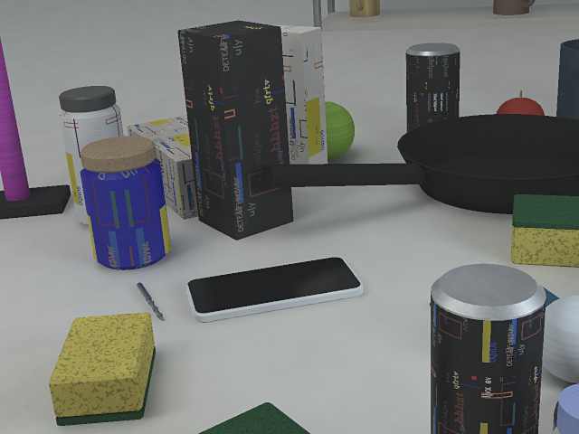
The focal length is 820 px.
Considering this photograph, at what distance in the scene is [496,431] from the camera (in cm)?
38.7

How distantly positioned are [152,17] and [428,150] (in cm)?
157.9

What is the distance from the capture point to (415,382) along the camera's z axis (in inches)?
21.72

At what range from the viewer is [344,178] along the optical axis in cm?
79.6

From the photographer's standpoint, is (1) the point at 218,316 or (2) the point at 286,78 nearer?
(1) the point at 218,316

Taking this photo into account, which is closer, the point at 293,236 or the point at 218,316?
the point at 218,316

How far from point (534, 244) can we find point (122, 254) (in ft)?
1.18

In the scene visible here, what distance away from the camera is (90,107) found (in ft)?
2.63

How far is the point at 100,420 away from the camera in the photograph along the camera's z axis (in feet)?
1.74

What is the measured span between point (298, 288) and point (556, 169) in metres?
0.40

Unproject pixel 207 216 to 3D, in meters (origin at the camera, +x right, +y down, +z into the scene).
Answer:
(-0.083, 0.000, 0.833)

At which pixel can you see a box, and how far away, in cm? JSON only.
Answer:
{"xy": [236, 124], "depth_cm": 76.1}

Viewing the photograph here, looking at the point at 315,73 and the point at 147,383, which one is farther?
the point at 315,73

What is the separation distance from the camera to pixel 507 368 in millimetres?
374

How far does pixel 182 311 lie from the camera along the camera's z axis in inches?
26.30

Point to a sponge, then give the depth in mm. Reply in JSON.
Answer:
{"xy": [104, 370], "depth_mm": 527}

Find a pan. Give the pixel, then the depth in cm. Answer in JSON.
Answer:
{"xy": [466, 155], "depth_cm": 98.5}

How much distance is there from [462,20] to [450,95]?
0.92 m

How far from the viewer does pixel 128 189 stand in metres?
0.72

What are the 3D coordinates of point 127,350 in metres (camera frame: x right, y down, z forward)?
(-0.108, 0.089, 0.548)

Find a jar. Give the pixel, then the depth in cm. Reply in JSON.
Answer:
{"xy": [125, 202], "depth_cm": 72.0}
